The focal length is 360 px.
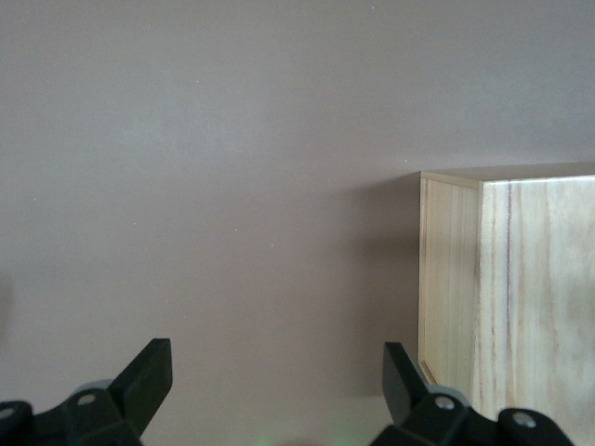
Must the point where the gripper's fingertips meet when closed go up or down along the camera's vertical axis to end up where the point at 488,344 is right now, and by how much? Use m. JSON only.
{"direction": "down", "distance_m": 0.074}

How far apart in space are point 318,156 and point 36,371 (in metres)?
0.655

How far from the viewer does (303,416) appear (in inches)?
26.78

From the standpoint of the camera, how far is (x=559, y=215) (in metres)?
0.382

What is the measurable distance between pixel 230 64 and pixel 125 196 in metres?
0.276

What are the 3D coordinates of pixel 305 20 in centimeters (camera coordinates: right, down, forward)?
(0.8, -31.2, 54.2)

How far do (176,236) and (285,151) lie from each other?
23.5cm

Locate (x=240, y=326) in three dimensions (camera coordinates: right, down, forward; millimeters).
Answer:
(-108, 179, 646)

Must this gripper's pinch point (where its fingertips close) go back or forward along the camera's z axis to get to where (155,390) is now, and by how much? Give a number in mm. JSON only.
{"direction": "back", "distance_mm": 29}

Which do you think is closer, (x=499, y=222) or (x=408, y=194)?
(x=499, y=222)

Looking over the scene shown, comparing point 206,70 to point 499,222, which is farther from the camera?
point 206,70

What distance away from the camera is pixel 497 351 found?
1.364 ft

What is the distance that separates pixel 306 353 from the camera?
2.147 ft

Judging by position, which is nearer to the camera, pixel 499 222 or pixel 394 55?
pixel 499 222

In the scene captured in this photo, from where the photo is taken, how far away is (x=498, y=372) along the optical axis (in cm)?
42.1

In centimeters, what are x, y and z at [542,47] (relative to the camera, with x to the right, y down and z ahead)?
(36.9, -27.4, 54.5)

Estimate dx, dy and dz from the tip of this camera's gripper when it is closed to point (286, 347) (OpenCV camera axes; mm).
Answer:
(-14, 157, 489)

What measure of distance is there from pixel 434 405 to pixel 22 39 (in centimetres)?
73.3

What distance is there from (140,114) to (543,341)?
2.103 ft

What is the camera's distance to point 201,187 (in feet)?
1.957

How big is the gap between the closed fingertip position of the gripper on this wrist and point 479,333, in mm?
334

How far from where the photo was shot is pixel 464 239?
1.418ft

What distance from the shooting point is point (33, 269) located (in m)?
0.630

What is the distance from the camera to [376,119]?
0.570 m

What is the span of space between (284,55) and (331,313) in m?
0.434
